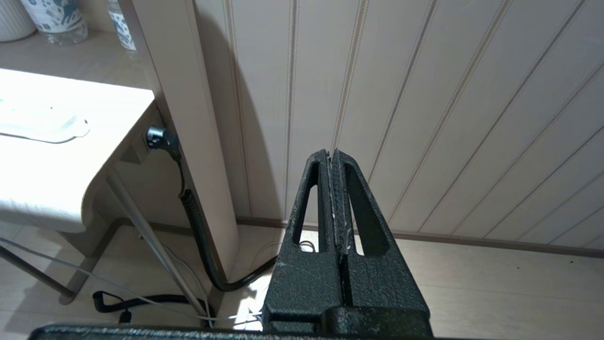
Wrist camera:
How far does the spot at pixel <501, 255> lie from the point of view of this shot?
Close to 109.5 centimetres.

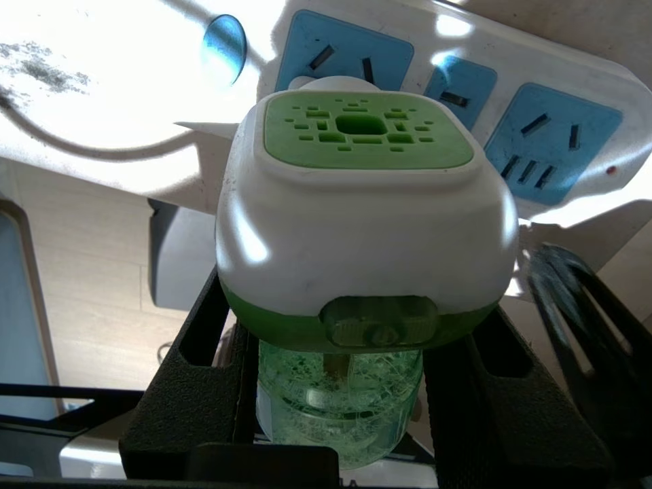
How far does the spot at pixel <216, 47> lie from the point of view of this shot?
Close to 15.5 centimetres.

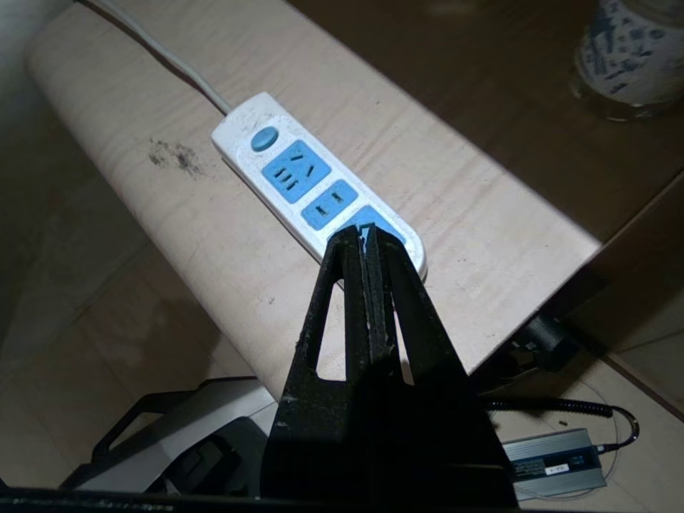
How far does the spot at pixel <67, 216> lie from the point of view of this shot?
Close to 125.7 centimetres.

